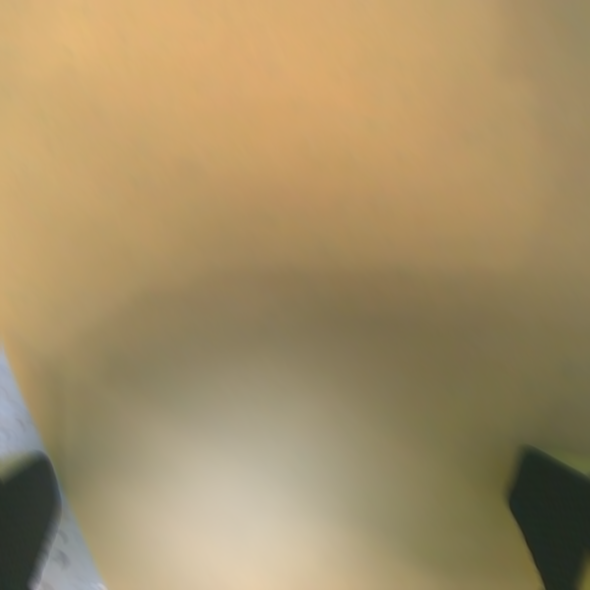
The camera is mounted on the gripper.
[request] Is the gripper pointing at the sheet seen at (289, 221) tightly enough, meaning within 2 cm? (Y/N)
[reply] N
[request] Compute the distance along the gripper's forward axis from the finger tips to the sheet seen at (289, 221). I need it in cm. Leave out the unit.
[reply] 2.4
